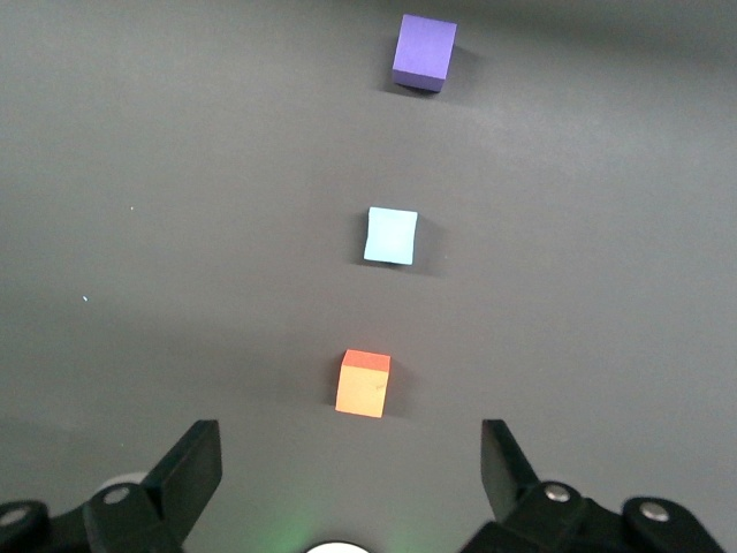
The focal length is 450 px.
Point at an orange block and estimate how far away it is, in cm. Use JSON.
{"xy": [364, 371], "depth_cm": 56.1}
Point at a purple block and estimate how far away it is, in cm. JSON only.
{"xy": [426, 39], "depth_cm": 49.7}
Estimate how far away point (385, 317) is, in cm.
60.6
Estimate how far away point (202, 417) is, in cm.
64.7
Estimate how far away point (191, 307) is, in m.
0.621
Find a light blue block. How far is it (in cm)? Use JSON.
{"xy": [389, 242], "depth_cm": 53.7}
